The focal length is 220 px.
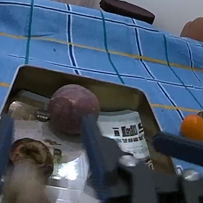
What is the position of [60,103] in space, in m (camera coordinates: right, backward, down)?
(-0.037, -0.196, 0.002)

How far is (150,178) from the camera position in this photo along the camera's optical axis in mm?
78

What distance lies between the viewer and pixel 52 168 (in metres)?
0.168

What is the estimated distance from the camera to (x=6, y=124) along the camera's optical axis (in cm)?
10.2

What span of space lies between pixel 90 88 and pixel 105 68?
0.450 feet

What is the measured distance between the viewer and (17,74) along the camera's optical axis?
0.203m

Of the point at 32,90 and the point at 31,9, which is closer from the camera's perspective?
the point at 32,90

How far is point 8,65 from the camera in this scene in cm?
28.5

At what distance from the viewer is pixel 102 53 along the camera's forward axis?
1.353 feet

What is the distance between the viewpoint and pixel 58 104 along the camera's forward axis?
0.197 meters

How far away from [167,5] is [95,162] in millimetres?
2645

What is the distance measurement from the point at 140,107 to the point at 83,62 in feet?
0.522

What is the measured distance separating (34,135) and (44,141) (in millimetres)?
12

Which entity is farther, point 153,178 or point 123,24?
point 123,24

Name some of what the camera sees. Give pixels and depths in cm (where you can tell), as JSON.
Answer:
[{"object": "brown husked fruit", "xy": [30, 153], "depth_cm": 15.9}, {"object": "metal tray", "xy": [80, 80]}, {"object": "round purple fruit", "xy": [74, 114], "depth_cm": 19.8}, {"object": "pale brown cut fruit", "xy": [24, 188], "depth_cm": 11.8}]

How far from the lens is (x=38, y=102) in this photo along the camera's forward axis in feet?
0.784

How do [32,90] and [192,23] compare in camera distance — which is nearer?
[32,90]

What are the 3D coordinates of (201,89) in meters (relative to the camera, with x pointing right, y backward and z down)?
(0.220, -0.438, -0.017)
